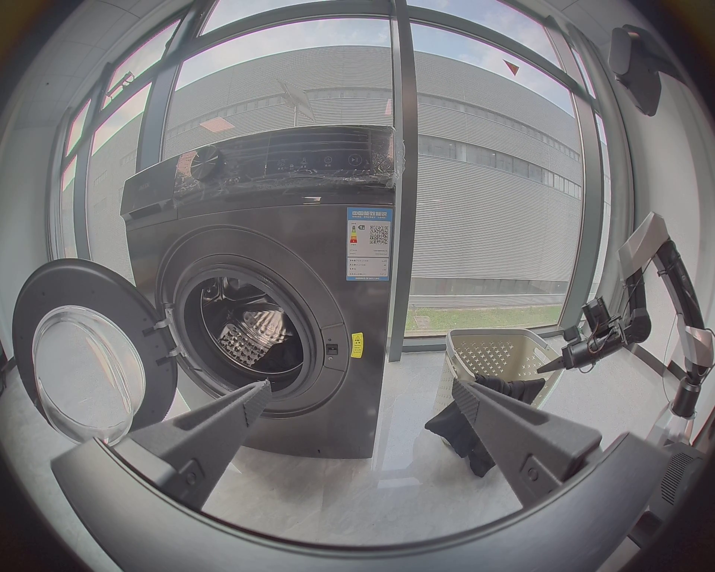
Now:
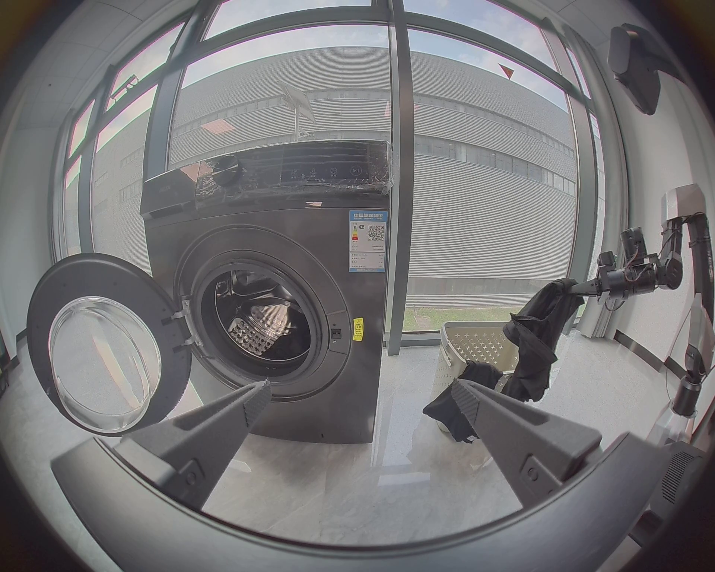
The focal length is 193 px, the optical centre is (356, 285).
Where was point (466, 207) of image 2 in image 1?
[471, 206]
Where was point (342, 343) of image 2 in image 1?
[339, 360]
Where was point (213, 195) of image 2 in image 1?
[192, 192]
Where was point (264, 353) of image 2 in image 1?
[256, 363]
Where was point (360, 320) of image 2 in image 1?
[359, 335]
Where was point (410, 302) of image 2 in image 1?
[410, 303]
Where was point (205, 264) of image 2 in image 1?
[186, 270]
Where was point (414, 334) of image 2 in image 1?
[416, 339]
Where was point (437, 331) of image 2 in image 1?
[439, 336]
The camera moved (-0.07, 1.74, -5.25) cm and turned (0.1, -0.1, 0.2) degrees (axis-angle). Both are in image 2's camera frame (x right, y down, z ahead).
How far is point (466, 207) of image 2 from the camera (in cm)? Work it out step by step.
Same point in image 1: (471, 206)
Lens distortion: too large to triangulate
Estimated depth ≈ 90.9 cm
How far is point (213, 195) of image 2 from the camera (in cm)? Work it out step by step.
Same point in image 1: (192, 192)
Lens distortion: too large to triangulate
Estimated depth ≈ 29.6 cm
